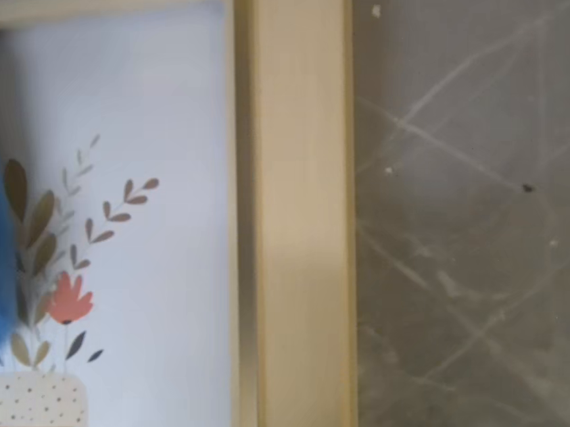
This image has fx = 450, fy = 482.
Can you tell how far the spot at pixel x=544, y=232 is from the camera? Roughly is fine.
4 inches
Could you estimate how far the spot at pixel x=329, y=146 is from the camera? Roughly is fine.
3 inches
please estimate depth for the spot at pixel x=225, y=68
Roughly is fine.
4 inches
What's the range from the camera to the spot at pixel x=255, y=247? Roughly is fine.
3 inches
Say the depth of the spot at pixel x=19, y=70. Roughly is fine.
4 inches
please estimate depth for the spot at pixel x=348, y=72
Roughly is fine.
3 inches
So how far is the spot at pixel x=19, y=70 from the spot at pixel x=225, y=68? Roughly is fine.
2 inches
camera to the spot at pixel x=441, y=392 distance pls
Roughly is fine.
4 inches
